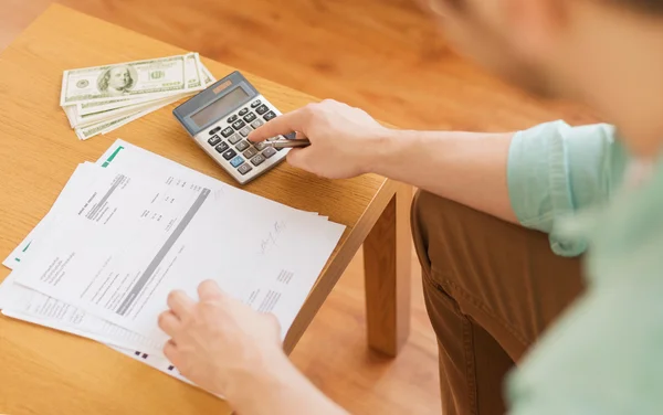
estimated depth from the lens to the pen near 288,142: 118.7 cm
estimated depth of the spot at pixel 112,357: 107.3 cm
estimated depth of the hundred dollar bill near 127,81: 129.1 cm
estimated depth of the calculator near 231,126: 122.3 cm
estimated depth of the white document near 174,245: 114.2 cm
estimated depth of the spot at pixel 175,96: 127.0 cm
